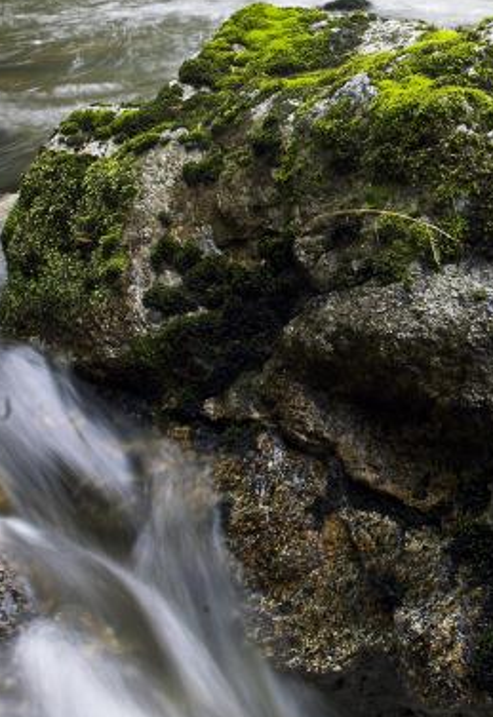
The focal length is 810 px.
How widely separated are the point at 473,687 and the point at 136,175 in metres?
2.44

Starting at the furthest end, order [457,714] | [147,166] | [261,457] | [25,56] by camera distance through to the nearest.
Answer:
[25,56], [147,166], [261,457], [457,714]

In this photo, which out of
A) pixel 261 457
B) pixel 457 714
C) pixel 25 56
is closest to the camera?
pixel 457 714

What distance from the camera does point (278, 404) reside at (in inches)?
123

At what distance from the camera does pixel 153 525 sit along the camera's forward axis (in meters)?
3.27

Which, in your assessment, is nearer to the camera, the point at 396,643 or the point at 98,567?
the point at 396,643

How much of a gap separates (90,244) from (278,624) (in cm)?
177

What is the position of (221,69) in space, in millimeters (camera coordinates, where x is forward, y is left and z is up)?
(4381, 138, 1626)

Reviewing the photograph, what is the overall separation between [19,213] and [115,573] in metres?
1.88

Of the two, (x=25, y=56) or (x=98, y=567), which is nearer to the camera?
(x=98, y=567)

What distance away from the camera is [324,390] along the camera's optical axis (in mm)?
3038

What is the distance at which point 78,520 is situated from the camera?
3356 mm

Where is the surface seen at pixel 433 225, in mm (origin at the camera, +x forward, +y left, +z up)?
(2777, -640, 462)

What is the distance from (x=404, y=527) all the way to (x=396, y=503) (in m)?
0.09

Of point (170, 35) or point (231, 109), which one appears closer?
point (231, 109)

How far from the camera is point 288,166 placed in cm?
334

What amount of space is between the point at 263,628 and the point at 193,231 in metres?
1.62

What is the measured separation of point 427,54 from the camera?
11.1 feet

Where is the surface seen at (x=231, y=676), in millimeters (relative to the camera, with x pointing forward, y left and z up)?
(2988, 58, -1082)

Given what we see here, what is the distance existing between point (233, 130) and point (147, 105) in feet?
2.46

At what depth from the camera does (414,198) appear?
9.50ft

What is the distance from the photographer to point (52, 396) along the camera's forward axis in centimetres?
366

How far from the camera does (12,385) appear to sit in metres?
3.76
